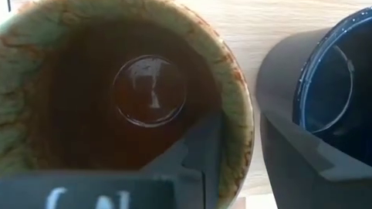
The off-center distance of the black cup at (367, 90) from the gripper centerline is 109 mm to the right.
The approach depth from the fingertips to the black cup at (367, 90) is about 82 mm.
